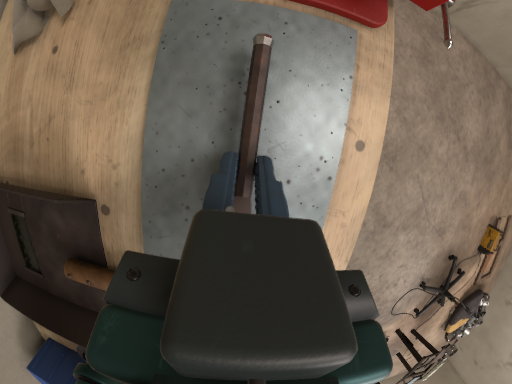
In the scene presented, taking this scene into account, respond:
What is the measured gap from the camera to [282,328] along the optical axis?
29 mm

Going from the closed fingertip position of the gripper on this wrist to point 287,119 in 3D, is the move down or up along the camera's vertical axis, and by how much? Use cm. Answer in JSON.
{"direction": "up", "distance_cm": 4.3}

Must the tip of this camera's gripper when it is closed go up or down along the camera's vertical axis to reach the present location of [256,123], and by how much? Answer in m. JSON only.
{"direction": "up", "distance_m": 0.027}

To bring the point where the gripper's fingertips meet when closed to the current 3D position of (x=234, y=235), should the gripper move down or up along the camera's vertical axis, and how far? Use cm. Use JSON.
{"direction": "down", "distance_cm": 3.1}

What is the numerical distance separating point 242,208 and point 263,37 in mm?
130

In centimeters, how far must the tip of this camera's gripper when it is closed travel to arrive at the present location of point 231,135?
3.9

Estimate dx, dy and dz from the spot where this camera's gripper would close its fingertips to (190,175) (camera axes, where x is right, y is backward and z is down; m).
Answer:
(-0.054, -0.031, 0.007)

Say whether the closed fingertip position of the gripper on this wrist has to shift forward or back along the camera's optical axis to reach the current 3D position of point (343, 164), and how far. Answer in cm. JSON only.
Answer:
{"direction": "forward", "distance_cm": 4.7}

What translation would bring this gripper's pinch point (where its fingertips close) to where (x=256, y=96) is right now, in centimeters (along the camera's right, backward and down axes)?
(0.8, 2.3, -4.5)

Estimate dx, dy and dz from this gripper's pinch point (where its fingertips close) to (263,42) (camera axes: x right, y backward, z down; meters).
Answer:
(0.013, 0.035, -0.086)

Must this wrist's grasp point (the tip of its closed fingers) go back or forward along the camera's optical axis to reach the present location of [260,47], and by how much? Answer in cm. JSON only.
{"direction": "back", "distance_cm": 3.3}

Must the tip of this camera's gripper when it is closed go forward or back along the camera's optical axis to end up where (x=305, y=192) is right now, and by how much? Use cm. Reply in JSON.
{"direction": "forward", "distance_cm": 4.3}

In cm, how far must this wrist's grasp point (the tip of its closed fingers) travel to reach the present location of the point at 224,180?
4.8

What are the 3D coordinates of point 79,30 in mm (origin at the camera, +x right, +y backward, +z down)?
(-209, -148, -191)

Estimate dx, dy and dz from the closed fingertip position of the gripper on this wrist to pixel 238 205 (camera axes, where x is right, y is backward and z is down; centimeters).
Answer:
(-0.6, 0.0, 3.2)

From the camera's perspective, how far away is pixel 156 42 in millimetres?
167

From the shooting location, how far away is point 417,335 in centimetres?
162.1

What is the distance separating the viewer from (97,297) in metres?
0.245
